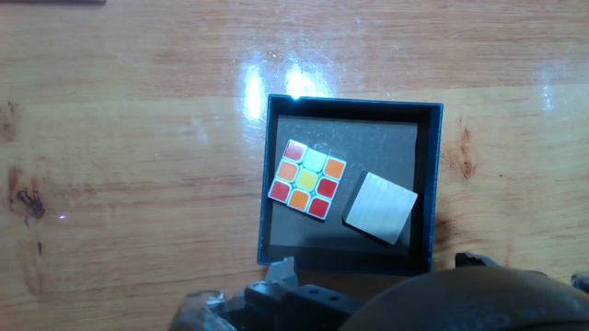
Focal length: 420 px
Looking at the picture, what's the actual width of the multicoloured puzzle cube, in millimeters?
Answer: 54 millimeters
